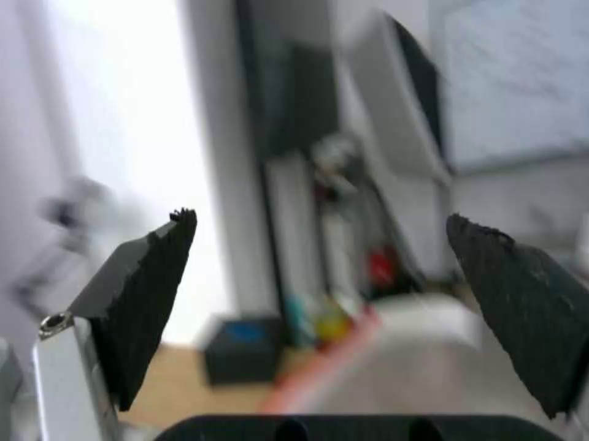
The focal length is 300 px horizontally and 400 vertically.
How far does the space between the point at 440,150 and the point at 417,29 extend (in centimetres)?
137.4

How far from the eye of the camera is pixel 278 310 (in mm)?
995

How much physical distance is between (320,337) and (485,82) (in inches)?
96.84

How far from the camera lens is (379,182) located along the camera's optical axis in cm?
313.8

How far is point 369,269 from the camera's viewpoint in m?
2.817

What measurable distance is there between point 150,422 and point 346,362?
2.088 ft

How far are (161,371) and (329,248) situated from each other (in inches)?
47.70

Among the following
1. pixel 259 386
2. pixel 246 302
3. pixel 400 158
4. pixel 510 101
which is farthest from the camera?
pixel 510 101

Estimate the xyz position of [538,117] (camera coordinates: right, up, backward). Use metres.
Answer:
(2.057, 0.660, -2.478)

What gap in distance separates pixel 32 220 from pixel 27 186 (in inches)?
3.69

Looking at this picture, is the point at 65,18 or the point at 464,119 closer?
the point at 65,18

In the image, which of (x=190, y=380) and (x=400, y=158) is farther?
(x=400, y=158)

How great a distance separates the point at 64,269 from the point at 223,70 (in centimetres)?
79.6

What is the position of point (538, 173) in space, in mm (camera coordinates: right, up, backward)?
(2257, 332, -2721)

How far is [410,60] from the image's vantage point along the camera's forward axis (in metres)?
1.524

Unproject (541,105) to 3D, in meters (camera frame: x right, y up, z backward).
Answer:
(2.063, 0.736, -2.455)

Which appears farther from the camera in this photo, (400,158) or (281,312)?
(400,158)

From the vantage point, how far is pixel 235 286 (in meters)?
0.908

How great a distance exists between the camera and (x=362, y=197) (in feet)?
9.569

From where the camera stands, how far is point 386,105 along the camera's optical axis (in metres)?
1.644

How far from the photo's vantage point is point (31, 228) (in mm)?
1031

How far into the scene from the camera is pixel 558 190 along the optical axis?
2701mm

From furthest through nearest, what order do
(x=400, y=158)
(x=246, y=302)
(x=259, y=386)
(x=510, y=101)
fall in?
(x=510, y=101), (x=400, y=158), (x=246, y=302), (x=259, y=386)
